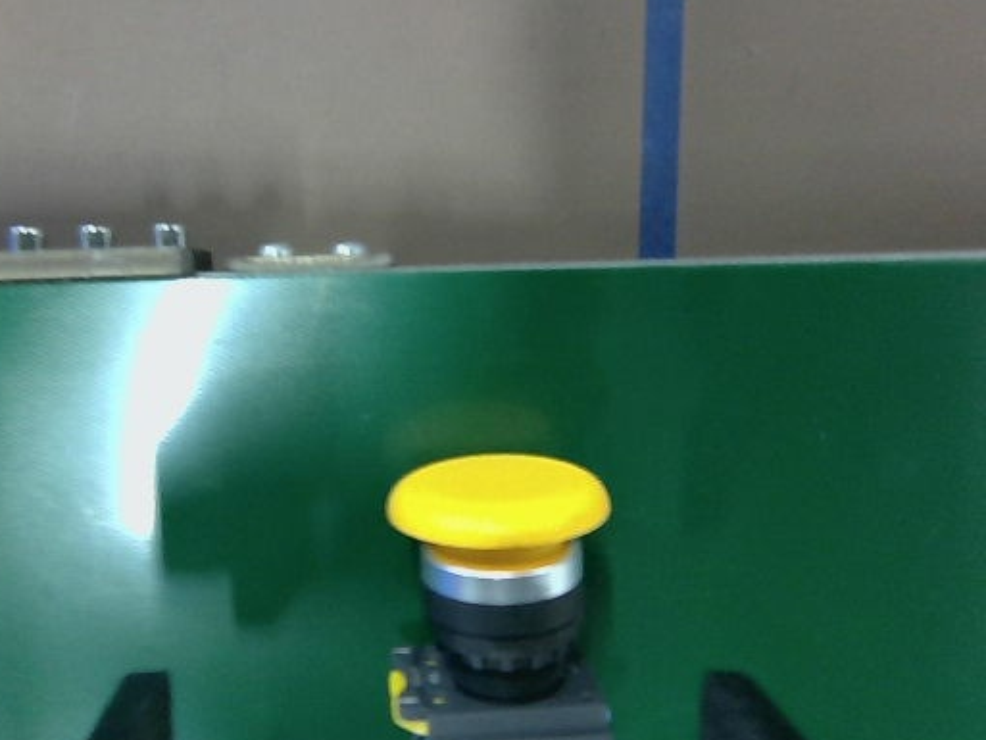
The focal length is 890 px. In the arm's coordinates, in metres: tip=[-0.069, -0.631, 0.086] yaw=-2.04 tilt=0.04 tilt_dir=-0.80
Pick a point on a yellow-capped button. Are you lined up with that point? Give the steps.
Yellow-capped button: pixel (493, 502)
Where the gripper would land: (440, 666)
Error right in the image ≈ 0.010 m
Error up in the image ≈ 0.033 m
Image right, in the arm's axes = (cos(yaw), sin(yaw)) = (cos(-2.04), sin(-2.04)) = (-0.452, -0.892)
Image up, in the arm's axes = (-sin(yaw), cos(yaw)) = (0.892, -0.452)
Move = error right × image right + error up × image up = 0.010 × (-0.452, -0.892) + 0.033 × (0.892, -0.452) = (0.025, -0.024) m
Goal = tip + move = (-0.069, -0.631) + (0.025, -0.024) = (-0.044, -0.655) m
Length of the move = √(0.025² + (-0.024)²) = 0.035 m
Lined up (within 0.02 m)? 0.035 ≥ 0.02, so no
